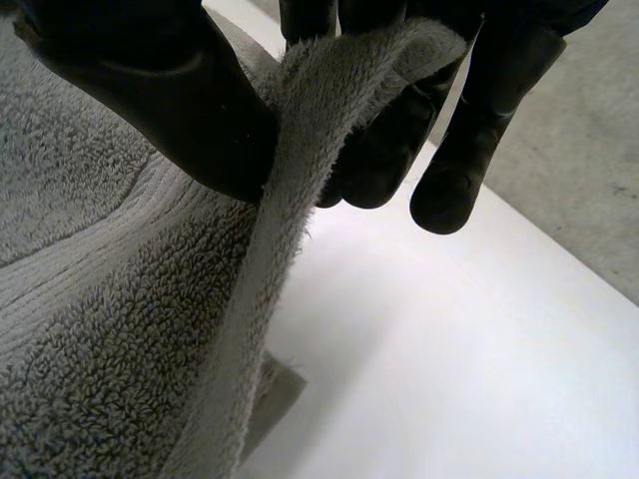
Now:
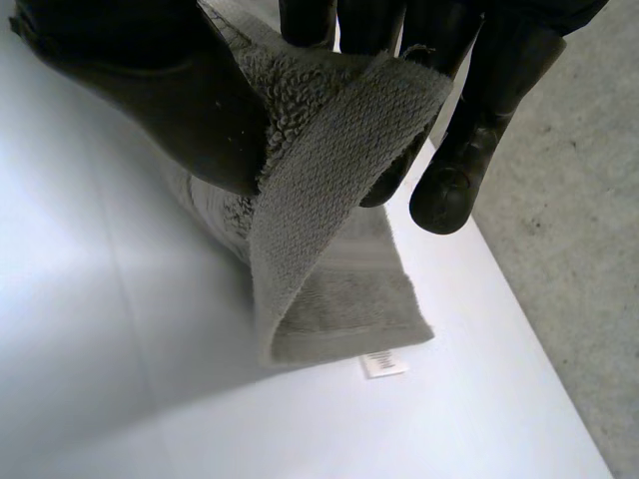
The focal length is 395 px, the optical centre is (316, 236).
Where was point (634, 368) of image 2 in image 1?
[617, 206]
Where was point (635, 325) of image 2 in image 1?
[603, 169]
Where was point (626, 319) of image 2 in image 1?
[593, 167]
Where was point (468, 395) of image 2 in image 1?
[489, 283]
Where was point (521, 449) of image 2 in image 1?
[553, 310]
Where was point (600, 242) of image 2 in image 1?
[544, 111]
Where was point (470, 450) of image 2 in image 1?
[510, 325]
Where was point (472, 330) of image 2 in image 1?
[469, 231]
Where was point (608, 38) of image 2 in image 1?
out of view
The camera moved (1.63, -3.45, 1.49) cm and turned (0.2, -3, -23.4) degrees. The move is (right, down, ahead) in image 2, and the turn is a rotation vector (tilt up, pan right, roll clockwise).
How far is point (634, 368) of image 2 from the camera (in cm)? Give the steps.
In image 1: (617, 206)
Lens distortion: small
Without the rotation = (617, 206) rotated by (-0.2, 3, 23.4) degrees = (637, 338)
Shift in y = 338 - 368 = -30 px
Pixels from centre = 338 - 236 = 102 px
Depth = (focal length × move down - pixels from centre × move ahead) / shift = (395 × (-3.45) - 102 × 1.49) / (-30) = (-1362.75 - 151.98) / (-30) = -1514.73 / (-30) = 50.5 cm
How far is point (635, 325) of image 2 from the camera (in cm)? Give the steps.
In image 1: (603, 169)
Lens distortion: small
Without the rotation = (603, 169) rotated by (-0.2, 3, 23.4) degrees = (638, 296)
Shift in y = 296 - 325 = -29 px
Pixels from centre = 296 - 236 = 60 px
Depth = (focal length × move down - pixels from centre × move ahead) / shift = (395 × (-3.45) - 60 × 1.49) / (-29) = (-1362.75 - 89.4) / (-29) = -1452.15 / (-29) = 50.1 cm
